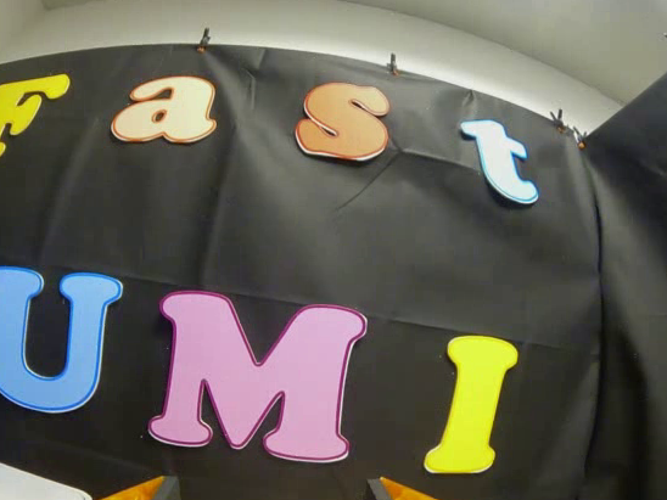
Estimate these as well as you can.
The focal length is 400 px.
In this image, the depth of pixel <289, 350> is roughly 64.9 centimeters.
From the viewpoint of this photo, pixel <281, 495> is 57.7 centimeters away.
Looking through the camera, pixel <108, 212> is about 69.5 centimeters away.
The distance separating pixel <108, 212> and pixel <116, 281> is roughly 17.2 centimeters.
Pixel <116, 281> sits 64.9 centimeters from the camera.
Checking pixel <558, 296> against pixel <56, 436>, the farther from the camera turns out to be pixel <558, 296>.
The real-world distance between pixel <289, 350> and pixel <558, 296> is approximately 63.7 centimeters.
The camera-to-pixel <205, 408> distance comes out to 60.1 centimeters.
